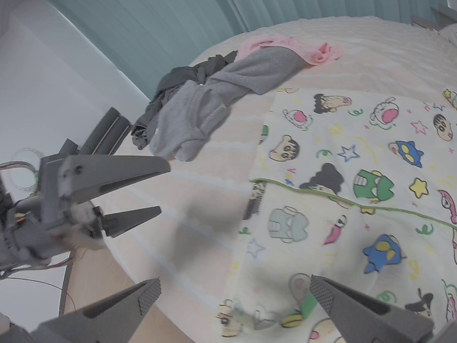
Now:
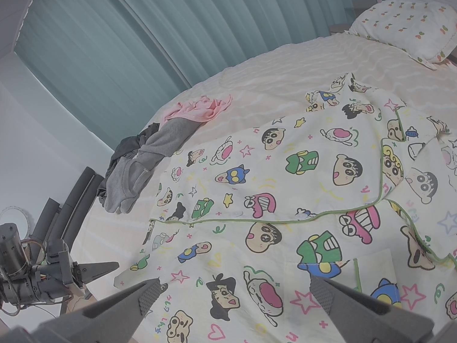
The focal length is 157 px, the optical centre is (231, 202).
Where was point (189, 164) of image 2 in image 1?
[319, 110]
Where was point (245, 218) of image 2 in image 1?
[446, 221]
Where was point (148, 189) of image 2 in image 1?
[229, 133]
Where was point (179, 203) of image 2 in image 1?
[327, 165]
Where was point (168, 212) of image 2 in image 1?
[298, 175]
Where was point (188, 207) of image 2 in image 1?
[345, 177]
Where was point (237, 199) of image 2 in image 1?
[430, 191]
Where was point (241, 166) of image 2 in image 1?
[412, 143]
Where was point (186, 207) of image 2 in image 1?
[343, 176]
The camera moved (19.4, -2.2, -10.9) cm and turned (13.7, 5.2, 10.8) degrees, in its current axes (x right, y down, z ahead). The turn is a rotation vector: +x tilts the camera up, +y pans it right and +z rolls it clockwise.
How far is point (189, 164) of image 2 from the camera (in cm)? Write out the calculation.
In image 1: (319, 110)
Lens distortion: too large to triangulate
Depth by eye ≈ 35.7 cm
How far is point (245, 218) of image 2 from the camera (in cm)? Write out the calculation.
In image 1: (446, 221)
Lens distortion: too large to triangulate
Depth by eye ≈ 20.1 cm
